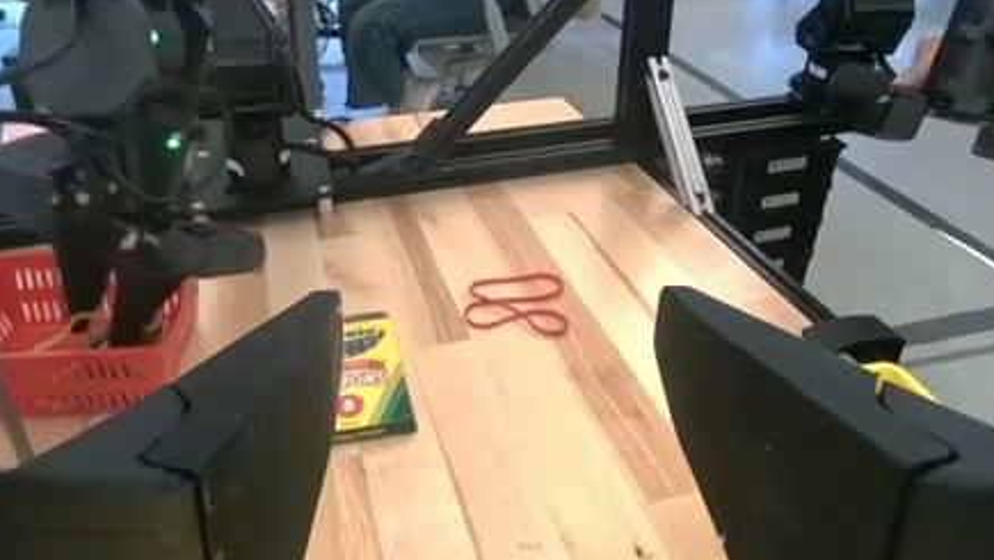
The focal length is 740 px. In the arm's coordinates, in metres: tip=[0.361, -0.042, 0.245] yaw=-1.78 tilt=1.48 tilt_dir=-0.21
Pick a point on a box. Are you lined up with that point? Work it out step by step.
Box: at (373, 410)
Going straight down, the gripper lands: below the image
Offset right in the image ≈ -0.062 m
Offset up in the image ≈ 0.248 m
Image right, in the arm's axes = (cos(yaw), sin(yaw)) = (cos(-1.78), sin(-1.78)) = (-0.208, -0.978)
Image up, in the arm's axes = (-sin(yaw), cos(yaw)) = (0.978, -0.208)
Move = offset right × image right + offset up × image up = -0.062 × (-0.208, -0.978) + 0.248 × (0.978, -0.208) = (0.255, 0.009) m
New position = tip + move = (0.361, -0.042) + (0.255, 0.009) = (0.616, -0.033) m
Distance to move = √(0.255² + 0.009²) = 0.255 m
Lined up (within 0.02 m)? 0.255 ≥ 0.02, so no
